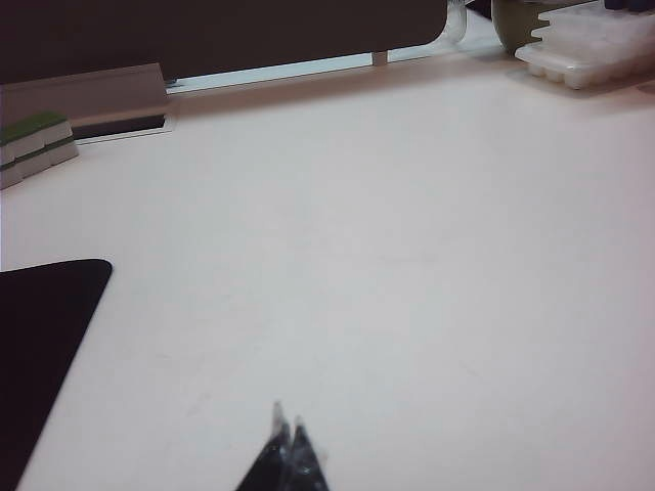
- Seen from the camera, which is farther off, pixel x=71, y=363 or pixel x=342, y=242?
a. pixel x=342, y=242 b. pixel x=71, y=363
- a
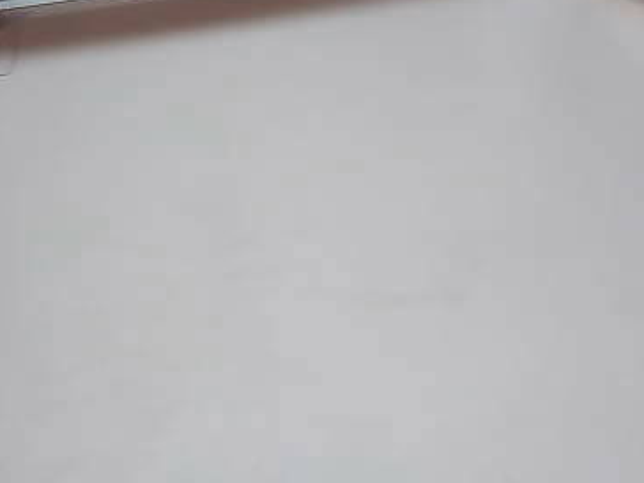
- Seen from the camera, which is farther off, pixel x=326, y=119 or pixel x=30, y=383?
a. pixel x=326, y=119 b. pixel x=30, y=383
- a
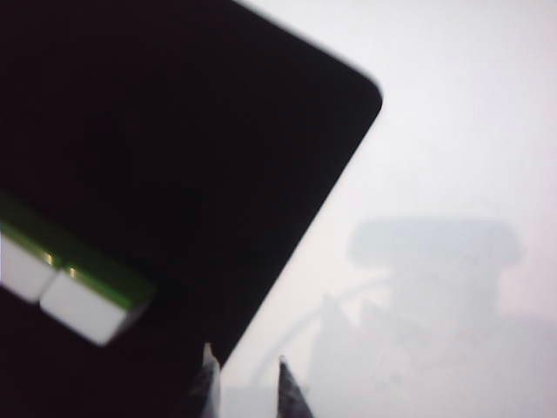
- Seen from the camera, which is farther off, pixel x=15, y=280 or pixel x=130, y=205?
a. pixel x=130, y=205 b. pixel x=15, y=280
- a
